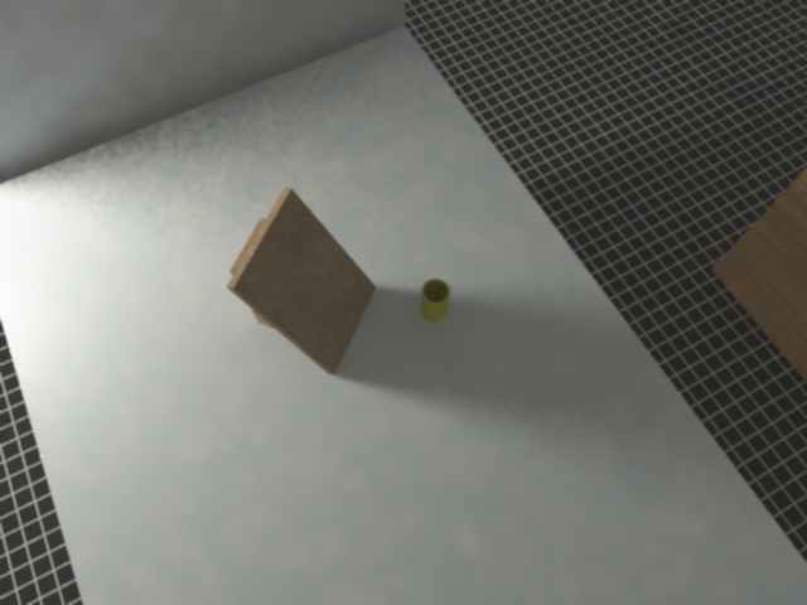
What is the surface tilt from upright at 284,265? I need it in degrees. 28
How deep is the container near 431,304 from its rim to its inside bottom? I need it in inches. 2.6
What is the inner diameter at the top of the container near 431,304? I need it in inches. 1.4
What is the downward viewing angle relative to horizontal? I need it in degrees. 65
